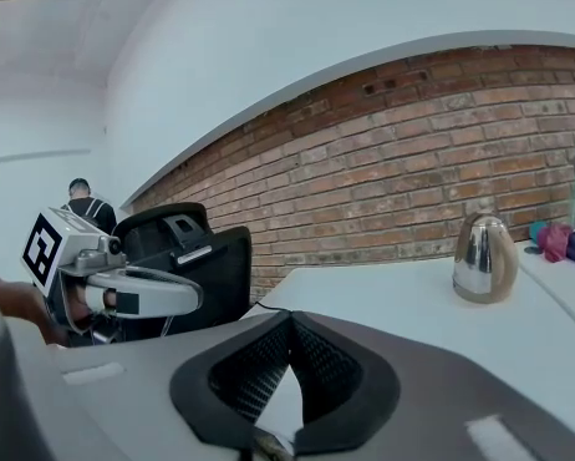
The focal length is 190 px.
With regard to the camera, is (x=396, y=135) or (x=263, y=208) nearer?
(x=396, y=135)

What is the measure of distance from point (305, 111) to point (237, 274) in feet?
2.196

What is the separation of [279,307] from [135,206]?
1.998 metres

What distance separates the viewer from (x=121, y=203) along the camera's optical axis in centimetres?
155.0

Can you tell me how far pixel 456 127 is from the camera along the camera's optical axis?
440mm

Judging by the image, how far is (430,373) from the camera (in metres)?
0.043

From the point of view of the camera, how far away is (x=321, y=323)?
8.7cm

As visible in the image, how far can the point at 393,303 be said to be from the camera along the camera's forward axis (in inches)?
17.32

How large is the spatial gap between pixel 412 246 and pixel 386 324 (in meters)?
0.357

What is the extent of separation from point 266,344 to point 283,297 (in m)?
0.582

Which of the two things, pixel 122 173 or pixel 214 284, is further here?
pixel 122 173

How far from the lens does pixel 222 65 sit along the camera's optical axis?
2.098 feet

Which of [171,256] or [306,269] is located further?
[306,269]

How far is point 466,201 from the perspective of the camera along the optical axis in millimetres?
482

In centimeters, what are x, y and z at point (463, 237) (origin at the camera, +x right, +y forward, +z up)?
(42.5, 35.6, -2.3)

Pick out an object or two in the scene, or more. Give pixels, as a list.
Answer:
- kettle (484,259)

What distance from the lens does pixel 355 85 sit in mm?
556

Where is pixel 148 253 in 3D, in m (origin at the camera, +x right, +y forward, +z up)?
(-0.355, 0.426, -0.063)
